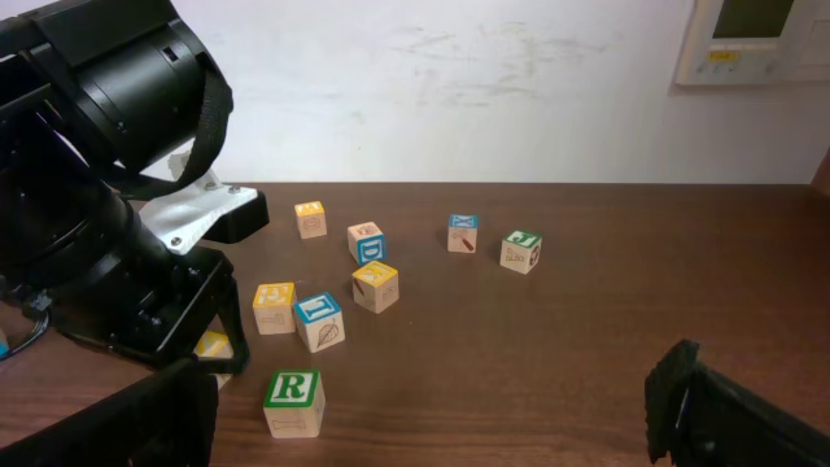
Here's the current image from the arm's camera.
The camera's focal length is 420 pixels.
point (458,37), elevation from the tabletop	0.20 m
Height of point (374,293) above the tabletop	0.02 m
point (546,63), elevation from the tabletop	0.17 m
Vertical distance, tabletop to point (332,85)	0.14 m
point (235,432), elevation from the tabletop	0.00 m
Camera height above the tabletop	0.25 m
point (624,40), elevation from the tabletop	0.19 m
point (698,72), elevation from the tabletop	0.16 m
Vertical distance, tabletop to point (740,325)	0.00 m
